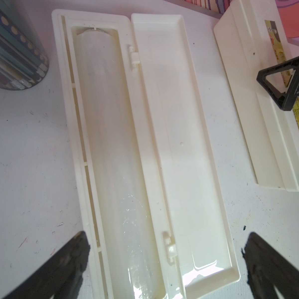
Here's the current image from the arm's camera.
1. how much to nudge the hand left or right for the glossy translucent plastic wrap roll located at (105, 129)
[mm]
left 66 millimetres
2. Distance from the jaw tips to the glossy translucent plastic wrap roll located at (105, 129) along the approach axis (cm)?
11.7 centimetres
